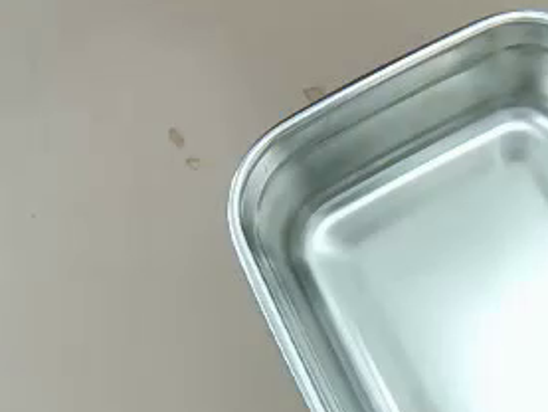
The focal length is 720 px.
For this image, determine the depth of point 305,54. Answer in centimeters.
28.2 cm

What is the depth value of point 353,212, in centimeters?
25.8 cm

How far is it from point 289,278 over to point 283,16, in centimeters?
11.2 cm

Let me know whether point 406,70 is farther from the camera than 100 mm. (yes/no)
yes

